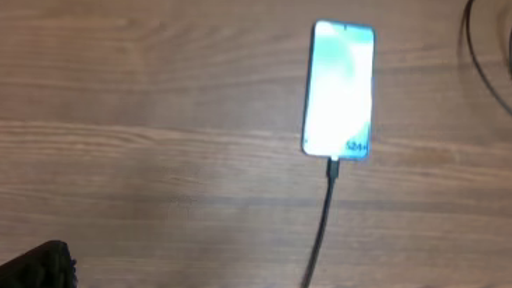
find the forward offset of the phone from the fingertips along the approach axis
Tell me briefly. -> 0.410 m in the pointing direction.
How far left or right should I steer the arm to line up with the phone? Tell me briefly. -> For the phone: 0.051 m to the right.
